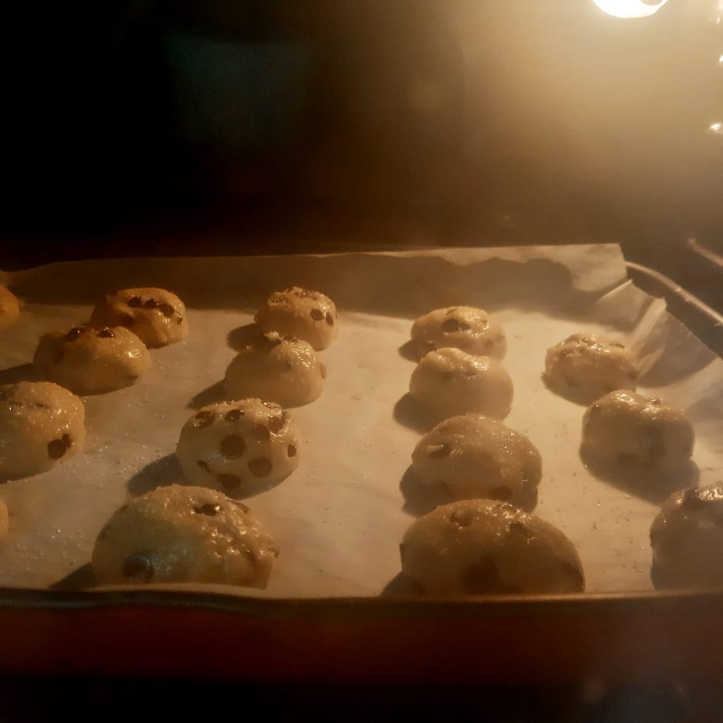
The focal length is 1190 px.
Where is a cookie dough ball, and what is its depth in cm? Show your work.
Pixel: (183, 541)
Edge pixels: (96, 541), (275, 544)
Size in the image = sqrt((275 - 96)**2 + (544 - 541)**2) = 179 px
Real size ~ 5.0 cm
Distance = focal length * real size / size in the image = 1190 * 5.0 / 179 = 33.2 cm
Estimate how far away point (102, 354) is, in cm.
42.6
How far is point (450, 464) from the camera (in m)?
0.371
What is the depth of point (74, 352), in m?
0.426
